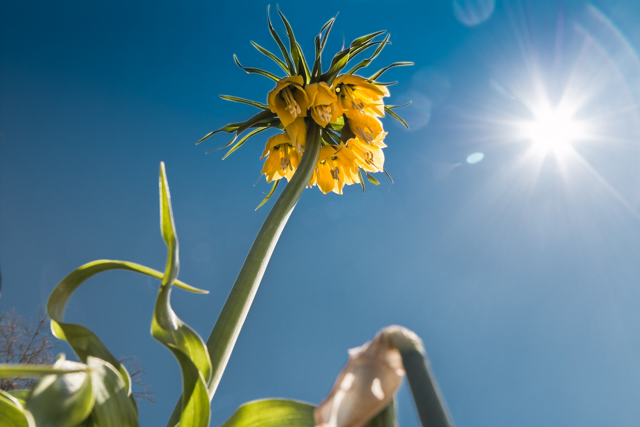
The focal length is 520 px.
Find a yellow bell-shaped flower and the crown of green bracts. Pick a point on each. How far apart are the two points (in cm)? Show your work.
Yellow bell-shaped flower: pixel (360, 96), depth ≈ 47.7 cm
Crown of green bracts: pixel (321, 106), depth ≈ 44.0 cm
Offset in the image plane ≈ 3.9 cm
Depth offset = 47.7 - 44.0 = 3.7 cm
Distance = sqrt(offset in the image plane^2 + depth offset^2) = sqrt(3.9^2 + 3.7^2) = 5.4 cm
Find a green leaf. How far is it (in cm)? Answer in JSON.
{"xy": [292, 43], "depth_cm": 47.3}
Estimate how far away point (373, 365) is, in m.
0.167
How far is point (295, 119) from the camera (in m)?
0.443
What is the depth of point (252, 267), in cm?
28.3
